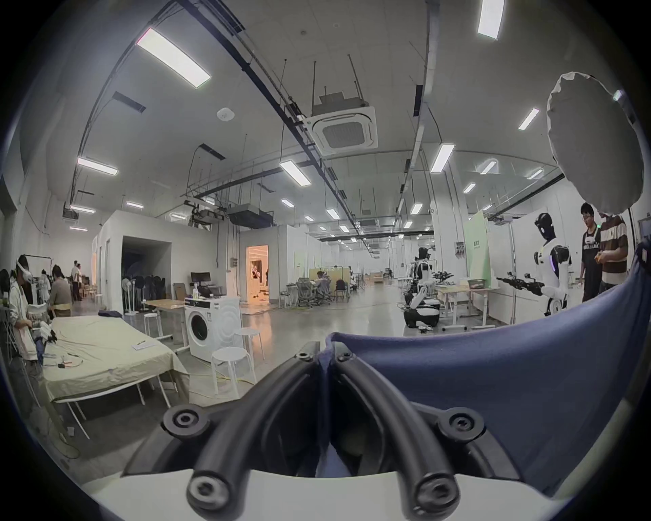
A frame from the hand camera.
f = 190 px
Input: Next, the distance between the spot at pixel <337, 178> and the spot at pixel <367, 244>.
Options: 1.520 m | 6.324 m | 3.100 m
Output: 3.100 m
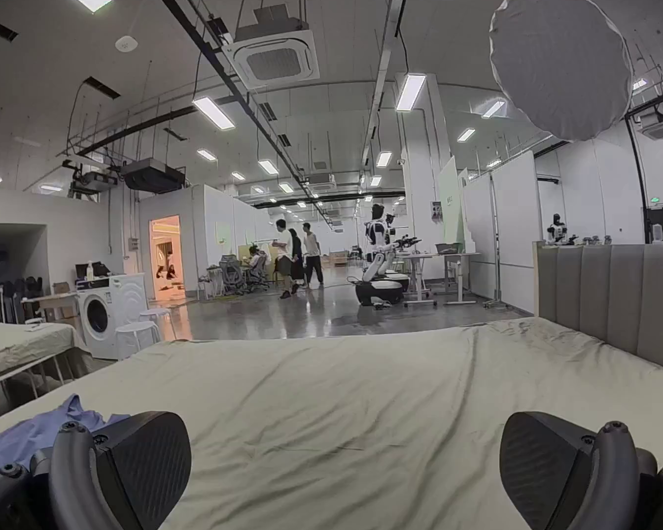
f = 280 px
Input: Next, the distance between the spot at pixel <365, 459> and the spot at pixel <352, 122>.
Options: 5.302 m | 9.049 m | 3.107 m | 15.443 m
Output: 9.049 m
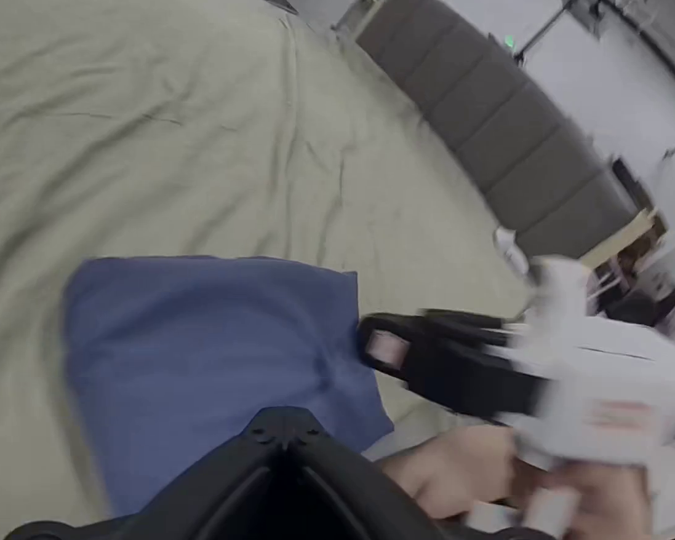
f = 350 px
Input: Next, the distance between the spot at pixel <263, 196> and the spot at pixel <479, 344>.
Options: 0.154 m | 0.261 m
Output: 0.261 m
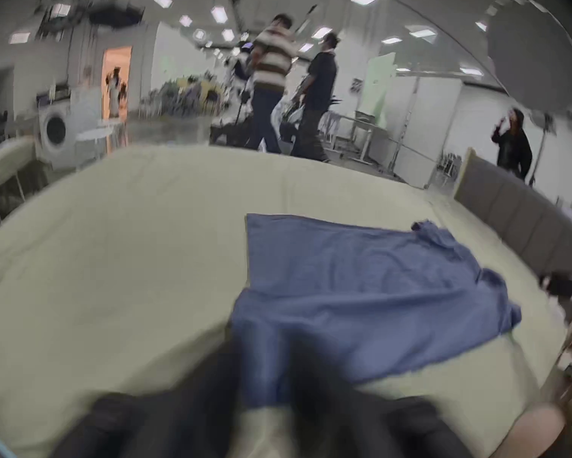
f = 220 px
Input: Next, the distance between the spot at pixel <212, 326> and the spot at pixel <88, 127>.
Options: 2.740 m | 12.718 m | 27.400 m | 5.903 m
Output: 2.740 m
